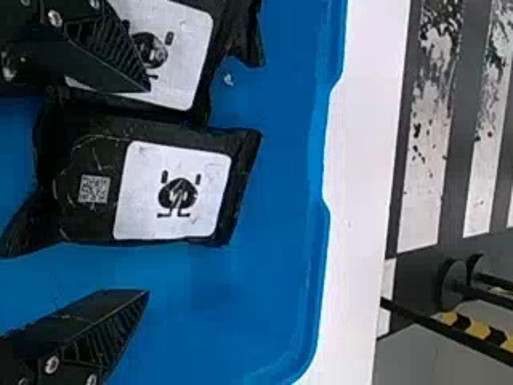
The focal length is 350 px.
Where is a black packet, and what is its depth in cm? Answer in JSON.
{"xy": [100, 180], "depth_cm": 18.1}
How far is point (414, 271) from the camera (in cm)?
192.1
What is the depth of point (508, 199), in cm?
263.4
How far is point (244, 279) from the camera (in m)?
0.265
